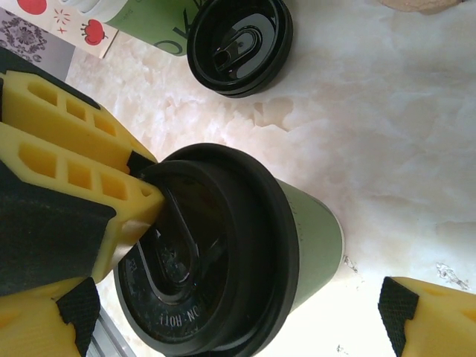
Q1. Would the black lid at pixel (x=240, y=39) have a bigger row number than the cup in an image array where row 0 is the top?
A1. no

Q2. If the rule is 'grab the cup unless it is farther from the camera than the black lid', should the cup be grabbed?
A2. yes

Q3. If the image is covered over from the top downward, is the black lid hidden before the cup?
A3. yes

